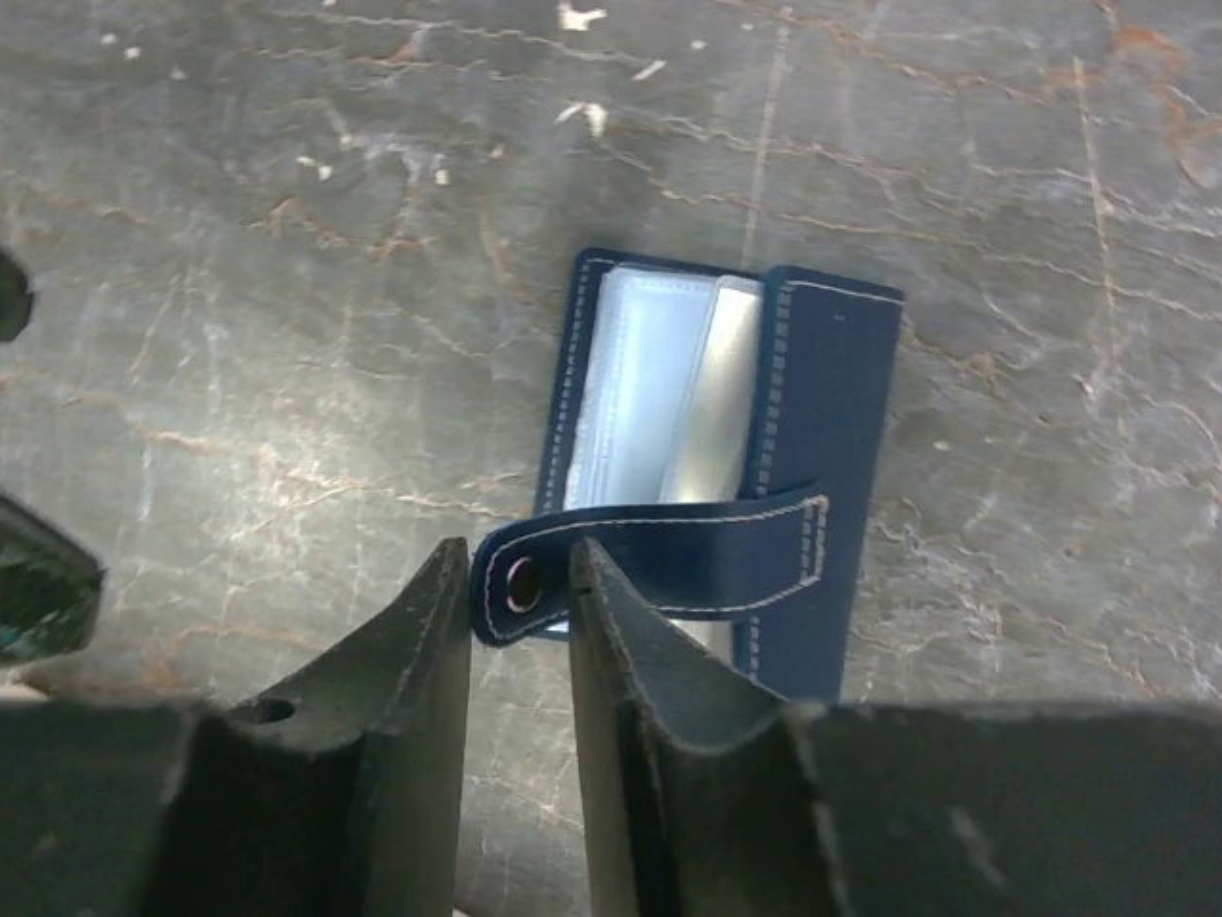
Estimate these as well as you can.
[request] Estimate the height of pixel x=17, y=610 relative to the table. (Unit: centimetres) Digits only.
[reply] 14.0
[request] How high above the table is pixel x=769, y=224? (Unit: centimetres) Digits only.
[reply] 0.0
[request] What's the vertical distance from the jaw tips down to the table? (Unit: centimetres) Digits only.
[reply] 7.4
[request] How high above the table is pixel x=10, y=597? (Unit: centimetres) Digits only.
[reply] 14.1
